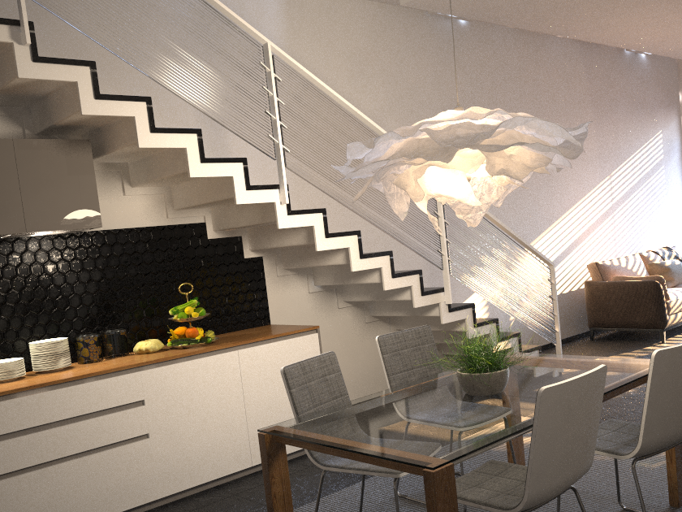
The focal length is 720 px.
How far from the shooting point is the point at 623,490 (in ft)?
12.1

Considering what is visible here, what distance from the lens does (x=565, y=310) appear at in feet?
27.4

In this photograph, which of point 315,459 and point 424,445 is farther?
point 315,459

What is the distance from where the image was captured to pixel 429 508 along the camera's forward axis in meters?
2.30

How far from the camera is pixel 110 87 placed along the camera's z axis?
4880mm

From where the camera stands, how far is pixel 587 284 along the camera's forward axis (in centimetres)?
825

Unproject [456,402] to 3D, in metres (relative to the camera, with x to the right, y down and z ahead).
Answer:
(0.51, 0.64, 3.10)

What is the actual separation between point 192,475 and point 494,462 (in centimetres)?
217

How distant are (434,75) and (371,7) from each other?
936 mm

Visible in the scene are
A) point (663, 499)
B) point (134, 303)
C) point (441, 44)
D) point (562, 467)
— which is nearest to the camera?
point (562, 467)

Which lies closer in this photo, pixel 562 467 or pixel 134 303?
pixel 562 467

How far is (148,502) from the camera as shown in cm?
420

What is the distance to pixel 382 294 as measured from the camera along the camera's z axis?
571cm

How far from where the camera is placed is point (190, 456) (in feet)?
14.4

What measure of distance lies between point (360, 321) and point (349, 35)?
247 cm

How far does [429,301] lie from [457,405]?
2.48 m

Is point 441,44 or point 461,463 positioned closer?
point 461,463

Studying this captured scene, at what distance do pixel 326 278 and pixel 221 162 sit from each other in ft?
5.58

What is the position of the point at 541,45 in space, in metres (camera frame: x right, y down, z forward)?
(2.28, -2.38, 8.28)

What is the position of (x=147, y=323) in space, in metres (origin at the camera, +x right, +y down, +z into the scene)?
(-1.32, 0.46, 4.91)

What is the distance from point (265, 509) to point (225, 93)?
244cm

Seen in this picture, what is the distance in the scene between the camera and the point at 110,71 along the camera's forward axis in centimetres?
489

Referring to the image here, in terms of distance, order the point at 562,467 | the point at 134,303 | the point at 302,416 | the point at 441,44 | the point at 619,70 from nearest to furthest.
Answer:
the point at 562,467, the point at 302,416, the point at 134,303, the point at 441,44, the point at 619,70
